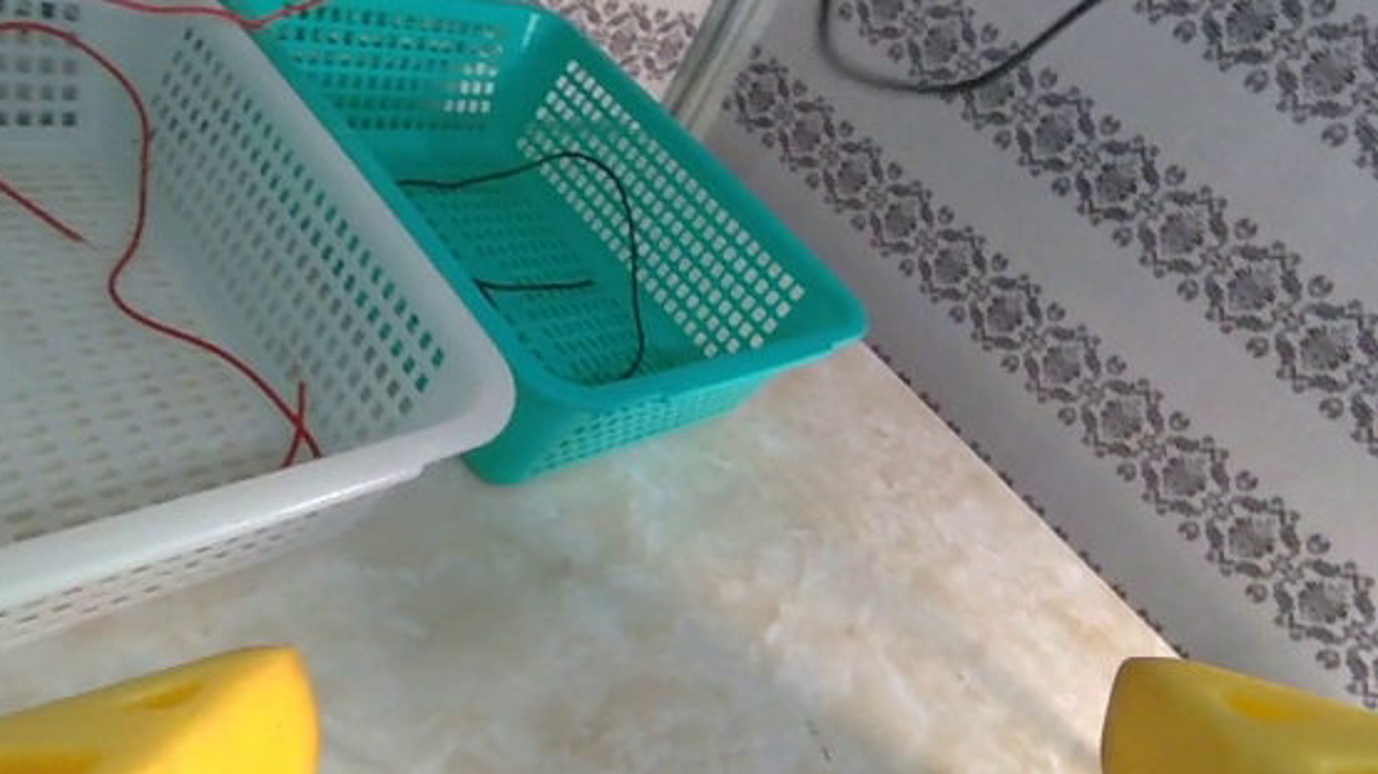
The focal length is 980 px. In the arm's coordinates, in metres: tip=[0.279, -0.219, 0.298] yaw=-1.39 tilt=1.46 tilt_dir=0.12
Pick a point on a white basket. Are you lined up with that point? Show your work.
White basket: at (103, 461)
Spot straight below the gripper: below the picture
Gap right in the picture ≈ -0.135 m
Gap up in the picture ≈ 0.239 m
Picture right, in the arm's axes = (cos(yaw), sin(yaw)) = (cos(-1.39), sin(-1.39)) = (0.180, -0.984)
Picture up, in the arm's axes = (-sin(yaw), cos(yaw)) = (0.984, 0.180)
Move = gap right × picture right + gap up × picture up = -0.135 × (0.180, -0.984) + 0.239 × (0.984, 0.180) = (0.211, 0.176) m
Goal = tip + move = (0.279, -0.219) + (0.211, 0.176) = (0.490, -0.043) m
Distance to move = √(0.211² + 0.176²) = 0.275 m
Lined up (within 0.02 m)? 0.275 ≥ 0.02, so no
